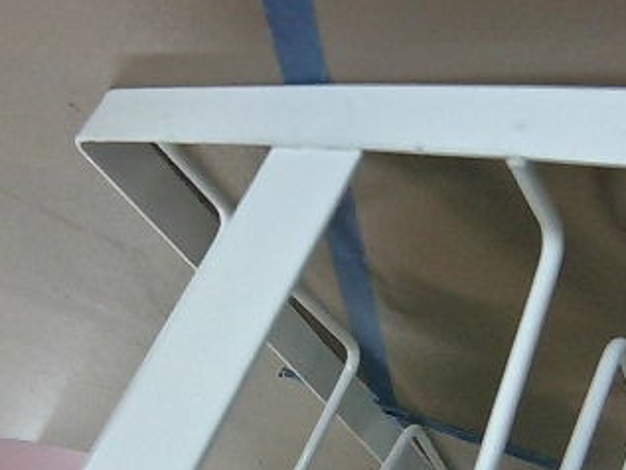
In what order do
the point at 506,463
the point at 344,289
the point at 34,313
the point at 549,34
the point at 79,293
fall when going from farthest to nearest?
the point at 34,313 > the point at 79,293 > the point at 506,463 > the point at 344,289 > the point at 549,34

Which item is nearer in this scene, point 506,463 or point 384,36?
point 384,36

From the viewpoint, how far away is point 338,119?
163 millimetres

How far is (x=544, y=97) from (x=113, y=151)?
0.106 metres

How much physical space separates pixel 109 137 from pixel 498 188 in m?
0.081

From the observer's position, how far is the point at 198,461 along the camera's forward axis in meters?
0.133

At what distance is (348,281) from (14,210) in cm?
11.9

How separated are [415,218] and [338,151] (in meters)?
0.042

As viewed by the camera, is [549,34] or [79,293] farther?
[79,293]

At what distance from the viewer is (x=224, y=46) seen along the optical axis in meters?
0.174

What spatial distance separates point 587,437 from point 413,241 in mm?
60

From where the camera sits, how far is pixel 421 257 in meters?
0.210

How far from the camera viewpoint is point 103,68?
0.200m

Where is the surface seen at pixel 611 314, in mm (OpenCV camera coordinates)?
(65, 17, 196)

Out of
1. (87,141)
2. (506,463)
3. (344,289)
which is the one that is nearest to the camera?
(87,141)

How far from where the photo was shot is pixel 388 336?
0.837 ft

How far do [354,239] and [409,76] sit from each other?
0.213 feet

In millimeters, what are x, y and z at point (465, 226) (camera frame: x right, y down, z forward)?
(32, -2, 191)

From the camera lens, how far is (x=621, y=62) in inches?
5.30

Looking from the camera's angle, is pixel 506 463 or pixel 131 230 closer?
pixel 131 230

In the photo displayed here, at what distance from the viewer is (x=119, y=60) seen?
0.638 feet

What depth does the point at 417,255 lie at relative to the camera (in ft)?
0.688

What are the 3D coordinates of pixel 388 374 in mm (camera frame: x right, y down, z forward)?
(23, 43, 280)
